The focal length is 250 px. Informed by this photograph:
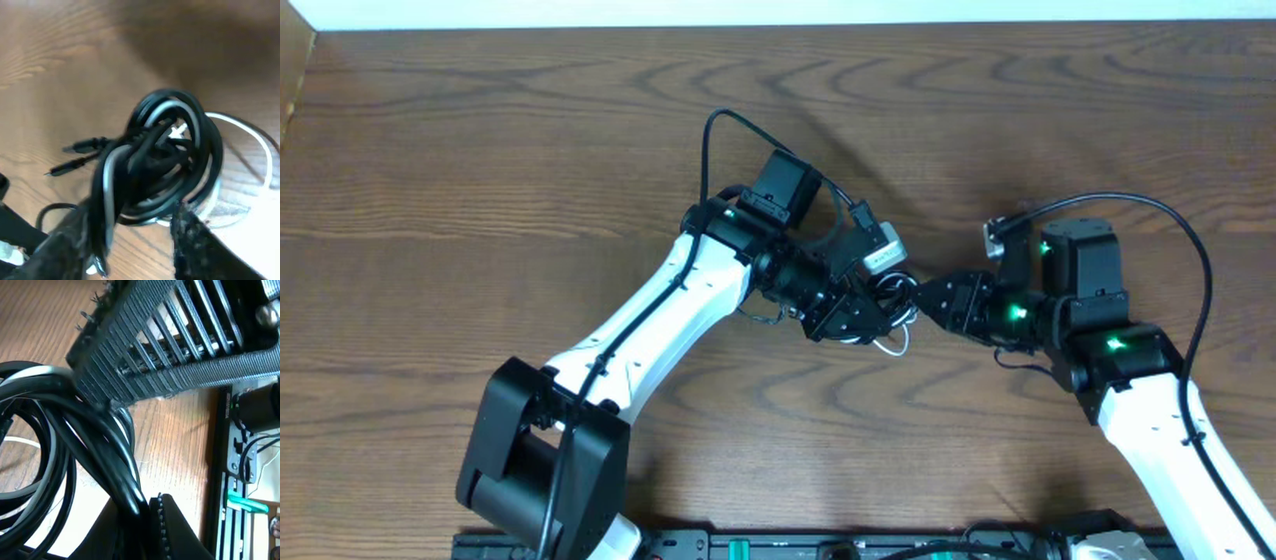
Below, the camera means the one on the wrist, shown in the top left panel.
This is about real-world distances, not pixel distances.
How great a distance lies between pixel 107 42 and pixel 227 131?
7.61 inches

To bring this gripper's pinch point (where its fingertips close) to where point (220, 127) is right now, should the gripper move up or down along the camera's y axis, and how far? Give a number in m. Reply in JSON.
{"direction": "up", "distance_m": 0.045}

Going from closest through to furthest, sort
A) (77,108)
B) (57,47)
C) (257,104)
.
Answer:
(257,104) → (77,108) → (57,47)

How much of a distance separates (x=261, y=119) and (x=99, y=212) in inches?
6.00

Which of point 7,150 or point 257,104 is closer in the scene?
point 257,104

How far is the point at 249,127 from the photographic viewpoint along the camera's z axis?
0.205 m

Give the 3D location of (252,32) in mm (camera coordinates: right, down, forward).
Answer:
(85, -82, 197)

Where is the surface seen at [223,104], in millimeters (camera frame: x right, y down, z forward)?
(71, -30, 219)

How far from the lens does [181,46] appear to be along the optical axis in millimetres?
242

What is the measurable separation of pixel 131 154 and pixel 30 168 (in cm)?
50.4

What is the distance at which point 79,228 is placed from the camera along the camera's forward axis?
7.9cm

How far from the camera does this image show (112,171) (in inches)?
4.33

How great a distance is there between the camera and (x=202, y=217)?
242 mm

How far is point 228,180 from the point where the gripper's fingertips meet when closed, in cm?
15.1

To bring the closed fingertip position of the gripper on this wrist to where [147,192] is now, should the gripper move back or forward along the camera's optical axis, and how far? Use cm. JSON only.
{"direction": "forward", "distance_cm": 2.6}

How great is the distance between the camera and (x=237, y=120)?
0.211 m

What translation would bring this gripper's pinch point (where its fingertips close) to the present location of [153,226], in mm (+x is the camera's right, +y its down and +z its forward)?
(22, 65, 196)

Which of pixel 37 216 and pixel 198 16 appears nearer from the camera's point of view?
pixel 198 16

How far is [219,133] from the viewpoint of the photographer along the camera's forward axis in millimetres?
218

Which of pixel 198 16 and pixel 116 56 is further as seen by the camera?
pixel 116 56

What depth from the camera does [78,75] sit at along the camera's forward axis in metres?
0.375

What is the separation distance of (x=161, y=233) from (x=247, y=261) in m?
0.095

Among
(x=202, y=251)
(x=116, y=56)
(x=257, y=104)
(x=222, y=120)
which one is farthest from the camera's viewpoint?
(x=116, y=56)

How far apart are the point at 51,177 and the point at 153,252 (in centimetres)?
26.5

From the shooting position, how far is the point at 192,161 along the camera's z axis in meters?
0.126

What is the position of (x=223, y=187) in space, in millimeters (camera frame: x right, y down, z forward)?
(73, 41, 226)

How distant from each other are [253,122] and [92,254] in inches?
6.34
